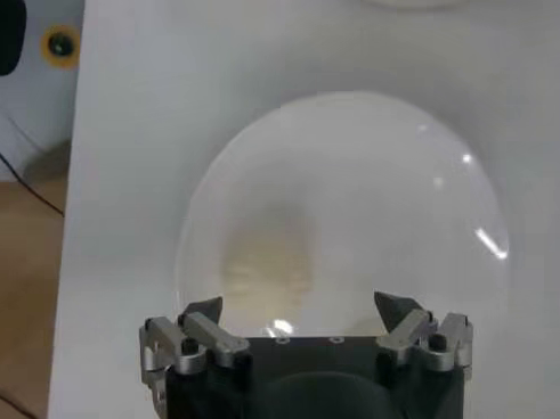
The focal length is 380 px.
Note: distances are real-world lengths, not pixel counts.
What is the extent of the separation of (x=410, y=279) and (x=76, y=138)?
12.80 inches

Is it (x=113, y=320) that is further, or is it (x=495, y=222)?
(x=495, y=222)

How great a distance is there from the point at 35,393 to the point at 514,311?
1.111m

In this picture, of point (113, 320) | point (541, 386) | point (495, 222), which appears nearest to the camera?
point (113, 320)

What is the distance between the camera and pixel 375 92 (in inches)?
14.10

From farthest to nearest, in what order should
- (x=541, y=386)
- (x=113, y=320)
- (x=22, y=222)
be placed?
(x=22, y=222)
(x=541, y=386)
(x=113, y=320)

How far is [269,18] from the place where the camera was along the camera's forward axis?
340 millimetres

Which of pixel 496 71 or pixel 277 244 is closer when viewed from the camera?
pixel 277 244

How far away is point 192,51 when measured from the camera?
328 mm

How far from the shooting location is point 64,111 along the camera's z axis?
81.5cm

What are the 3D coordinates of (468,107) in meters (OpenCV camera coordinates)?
(0.189, -0.102, 0.376)

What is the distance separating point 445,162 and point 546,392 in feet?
0.921

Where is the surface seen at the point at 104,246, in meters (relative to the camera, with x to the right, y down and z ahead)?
(-0.148, 0.031, 0.316)

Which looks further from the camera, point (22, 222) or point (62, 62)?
point (22, 222)

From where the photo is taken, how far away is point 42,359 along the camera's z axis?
3.165 ft

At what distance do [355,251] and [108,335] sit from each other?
0.229 m

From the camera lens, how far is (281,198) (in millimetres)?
338

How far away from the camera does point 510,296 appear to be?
0.386 meters

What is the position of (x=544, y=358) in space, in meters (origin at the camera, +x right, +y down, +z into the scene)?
(0.285, 0.160, 0.395)

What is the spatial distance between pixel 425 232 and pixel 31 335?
3.358ft

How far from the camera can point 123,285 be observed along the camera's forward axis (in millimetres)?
319

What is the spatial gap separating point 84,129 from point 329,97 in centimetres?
20.7

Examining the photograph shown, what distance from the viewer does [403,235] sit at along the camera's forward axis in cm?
36.0
